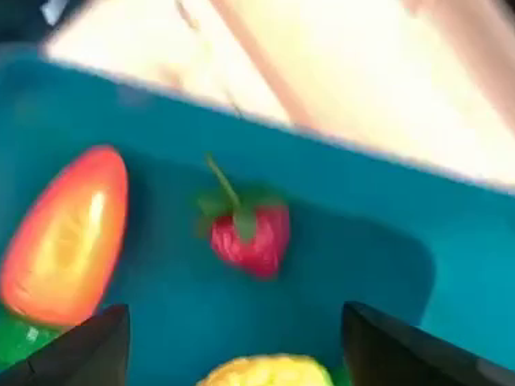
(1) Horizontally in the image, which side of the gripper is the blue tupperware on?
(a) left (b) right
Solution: b
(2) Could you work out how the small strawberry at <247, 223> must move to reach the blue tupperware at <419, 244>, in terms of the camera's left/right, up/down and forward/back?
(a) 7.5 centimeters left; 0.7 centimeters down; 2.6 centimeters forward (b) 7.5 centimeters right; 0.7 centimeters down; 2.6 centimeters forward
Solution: b
